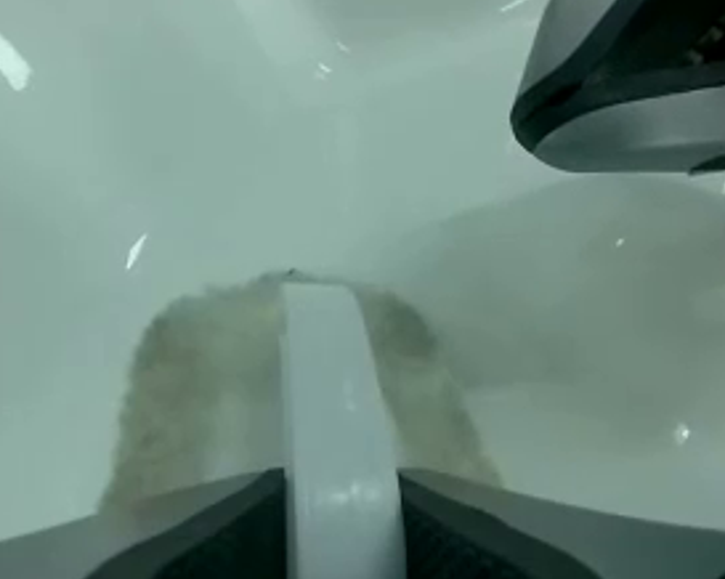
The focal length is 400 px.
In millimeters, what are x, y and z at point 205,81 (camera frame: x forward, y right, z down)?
(383, -167, -227)

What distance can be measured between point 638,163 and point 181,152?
1.255 feet

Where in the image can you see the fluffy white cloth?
[187,383]

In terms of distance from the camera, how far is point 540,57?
0.102 meters

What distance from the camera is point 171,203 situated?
355 millimetres

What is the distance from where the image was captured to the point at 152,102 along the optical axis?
0.338 m

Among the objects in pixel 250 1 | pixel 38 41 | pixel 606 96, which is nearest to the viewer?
pixel 606 96

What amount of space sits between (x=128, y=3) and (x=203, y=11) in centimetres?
9.0

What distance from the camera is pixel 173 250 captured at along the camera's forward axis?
1.168ft

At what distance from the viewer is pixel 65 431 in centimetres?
27.0

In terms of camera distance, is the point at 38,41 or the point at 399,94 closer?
the point at 38,41

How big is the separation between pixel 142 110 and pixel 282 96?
186 mm

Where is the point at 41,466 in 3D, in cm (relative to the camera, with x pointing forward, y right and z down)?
(25.2, -25.6, 14.6)

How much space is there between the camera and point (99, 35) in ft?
0.955

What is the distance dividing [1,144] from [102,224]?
0.355 feet

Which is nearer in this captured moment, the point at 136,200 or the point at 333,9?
the point at 136,200

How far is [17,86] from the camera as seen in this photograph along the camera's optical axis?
24.1 centimetres

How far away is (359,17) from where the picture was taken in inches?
18.05
